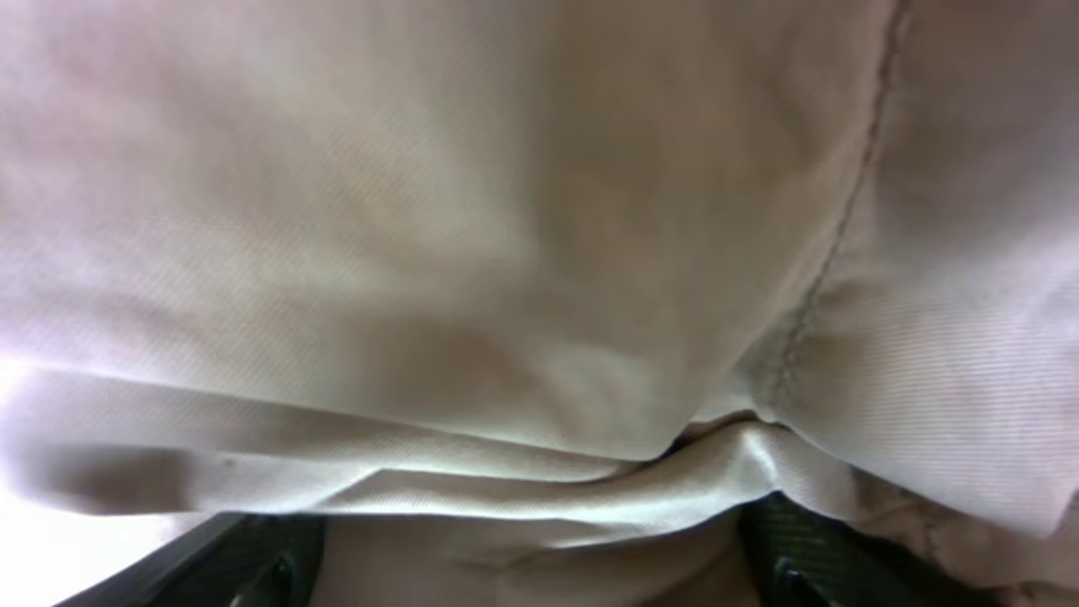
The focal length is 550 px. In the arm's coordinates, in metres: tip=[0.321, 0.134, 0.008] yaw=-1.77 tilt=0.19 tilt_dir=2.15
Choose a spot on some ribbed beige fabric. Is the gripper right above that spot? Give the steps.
Ribbed beige fabric: at (440, 247)
Where the gripper would land: (533, 502)
Error right in the image: about -0.011 m
Error up in the image: about 0.050 m
Image right, in the arm's axes = (cos(yaw), sin(yaw)) = (cos(-1.77), sin(-1.77)) = (-0.198, -0.980)
Image up, in the arm's axes = (-sin(yaw), cos(yaw)) = (0.980, -0.198)
Move = error right * image right + error up * image up = -0.011 * (-0.198, -0.980) + 0.050 * (0.980, -0.198) = (0.051, 0.001) m
Target = tip + move = (0.321, 0.134) + (0.051, 0.001) = (0.372, 0.135) m
Length of the move = sqrt(0.051^2 + 0.001^2) = 0.051 m
Lined up (within 0.02 m)? 0.051 >= 0.02, so no
